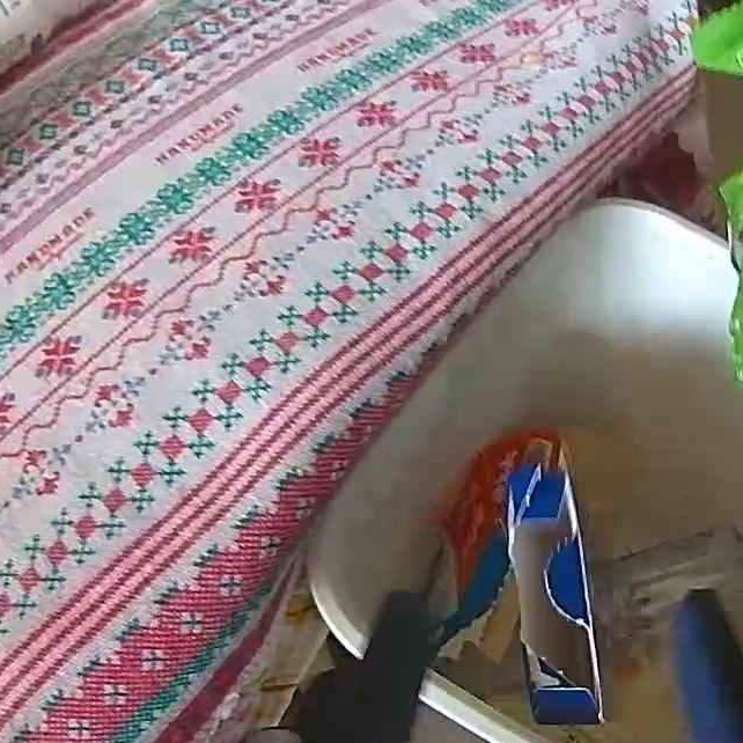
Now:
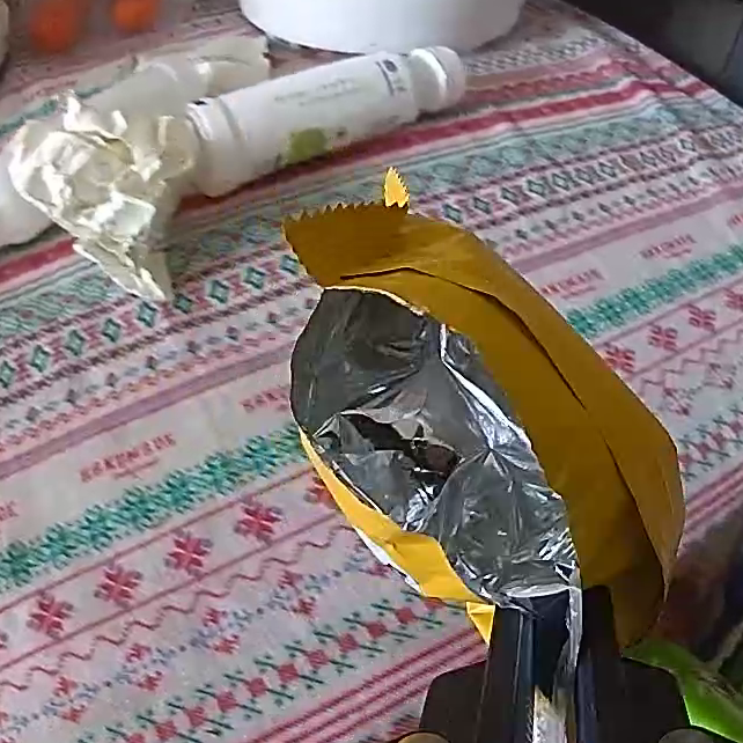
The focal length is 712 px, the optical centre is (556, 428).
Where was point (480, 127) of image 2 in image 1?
[129, 9]
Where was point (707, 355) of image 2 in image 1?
[382, 155]
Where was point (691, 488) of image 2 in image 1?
[350, 332]
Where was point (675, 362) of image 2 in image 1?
[335, 176]
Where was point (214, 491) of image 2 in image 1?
out of view
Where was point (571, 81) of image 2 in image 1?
out of view
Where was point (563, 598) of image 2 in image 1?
moved
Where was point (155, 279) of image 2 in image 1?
out of view
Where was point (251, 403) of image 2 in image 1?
out of view
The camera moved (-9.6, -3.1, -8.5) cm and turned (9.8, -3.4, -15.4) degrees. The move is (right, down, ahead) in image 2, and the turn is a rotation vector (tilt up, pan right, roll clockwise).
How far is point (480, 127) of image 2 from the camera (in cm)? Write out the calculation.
Same point in image 1: (129, 9)
Lens distortion: too large to triangulate
Estimated depth ≈ 39.7 cm
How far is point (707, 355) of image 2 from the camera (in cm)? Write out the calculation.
Same point in image 1: (382, 155)
Lens distortion: too large to triangulate
Estimated depth ≈ 33.1 cm
